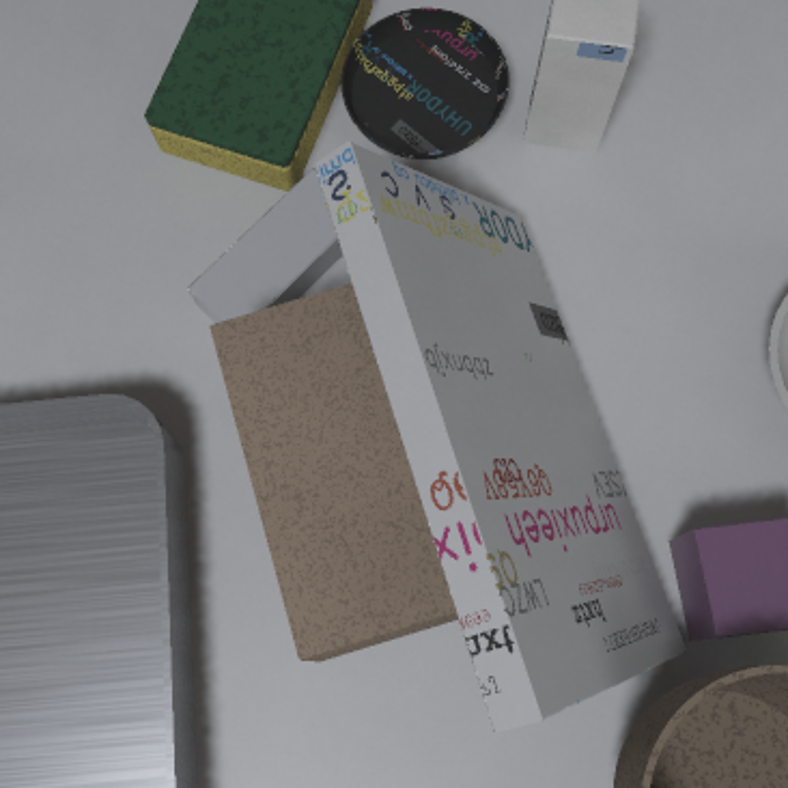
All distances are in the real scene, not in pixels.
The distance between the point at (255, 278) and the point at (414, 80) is 4.5 in.
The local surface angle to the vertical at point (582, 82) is 0°.
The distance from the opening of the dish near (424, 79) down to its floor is 0.4 in.
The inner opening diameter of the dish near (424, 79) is 2.6 in.
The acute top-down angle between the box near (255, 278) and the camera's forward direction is 46°.
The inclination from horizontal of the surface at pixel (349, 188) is 33°.
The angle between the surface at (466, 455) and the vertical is 35°.
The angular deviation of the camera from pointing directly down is 15°.
